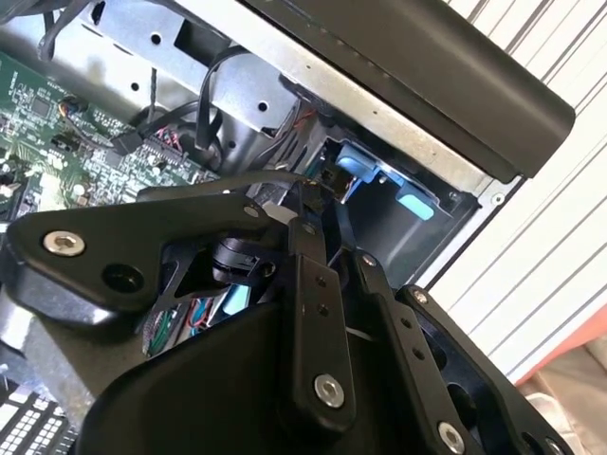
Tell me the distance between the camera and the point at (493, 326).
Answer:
About 38.8 centimetres.
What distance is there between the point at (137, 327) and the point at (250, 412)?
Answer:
About 2.5 centimetres.
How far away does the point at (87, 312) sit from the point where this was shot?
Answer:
About 6.2 centimetres.
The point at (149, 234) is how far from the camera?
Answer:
About 8.0 centimetres.
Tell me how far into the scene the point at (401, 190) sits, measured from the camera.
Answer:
About 15.9 centimetres.
